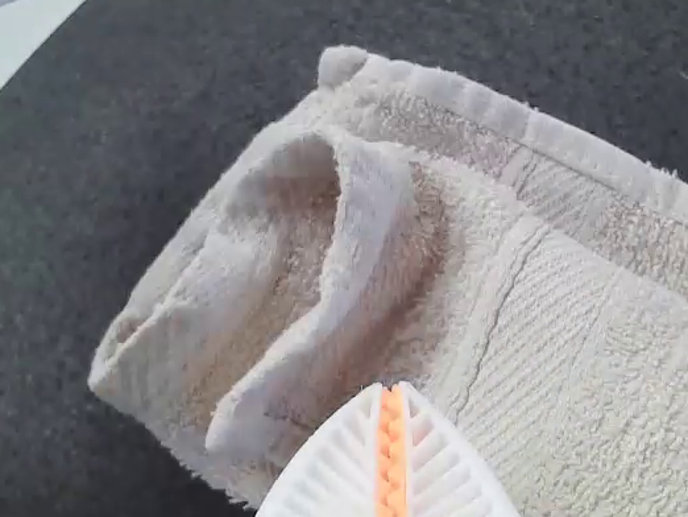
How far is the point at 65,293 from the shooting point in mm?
257

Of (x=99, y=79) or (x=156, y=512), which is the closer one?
(x=156, y=512)

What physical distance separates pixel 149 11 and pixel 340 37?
0.12 meters

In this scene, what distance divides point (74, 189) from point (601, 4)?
0.21 m

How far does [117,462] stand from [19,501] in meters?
0.05

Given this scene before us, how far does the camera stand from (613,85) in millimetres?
203

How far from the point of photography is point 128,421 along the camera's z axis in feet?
0.72

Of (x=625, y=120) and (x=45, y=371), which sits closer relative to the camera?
(x=625, y=120)

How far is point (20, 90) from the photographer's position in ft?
1.10

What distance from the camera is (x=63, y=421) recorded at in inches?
9.06

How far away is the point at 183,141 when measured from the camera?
26.1cm

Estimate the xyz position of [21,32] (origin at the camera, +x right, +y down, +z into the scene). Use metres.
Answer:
(-0.191, -0.134, 0.363)

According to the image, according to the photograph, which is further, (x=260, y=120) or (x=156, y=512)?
(x=260, y=120)

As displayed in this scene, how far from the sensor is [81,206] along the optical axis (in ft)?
0.90

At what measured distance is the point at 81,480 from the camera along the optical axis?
215 millimetres

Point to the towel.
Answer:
(570, 363)

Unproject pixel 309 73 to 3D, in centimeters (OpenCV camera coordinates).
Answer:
(-1.3, -6.5, 24.9)

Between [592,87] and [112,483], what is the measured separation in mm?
193
